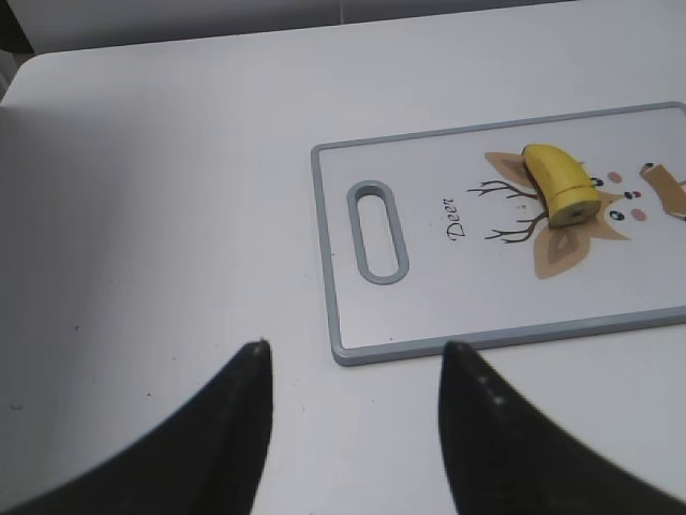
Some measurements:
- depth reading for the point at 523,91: 21.0 inches.
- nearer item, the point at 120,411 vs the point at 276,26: The point at 120,411.
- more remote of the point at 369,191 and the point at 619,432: The point at 369,191.
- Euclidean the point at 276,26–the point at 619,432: 22.9 inches.
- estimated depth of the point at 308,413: 13.3 inches.
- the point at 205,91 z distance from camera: 22.1 inches.
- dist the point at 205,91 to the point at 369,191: 9.1 inches.
